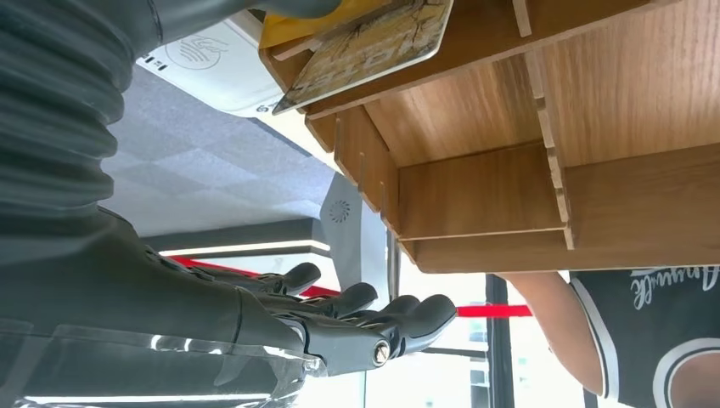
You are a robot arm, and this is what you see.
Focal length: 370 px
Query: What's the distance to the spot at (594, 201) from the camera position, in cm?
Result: It's 20.8 cm away.
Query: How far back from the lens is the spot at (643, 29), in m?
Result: The camera is 0.154 m from the spot at (643, 29).
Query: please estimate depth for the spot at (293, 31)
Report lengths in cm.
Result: About 15.1 cm from the camera.
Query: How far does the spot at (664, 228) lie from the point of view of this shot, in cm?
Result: Depth: 18.7 cm.
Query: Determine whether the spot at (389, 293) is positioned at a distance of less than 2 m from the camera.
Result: Yes
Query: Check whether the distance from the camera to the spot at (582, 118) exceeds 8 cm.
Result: Yes
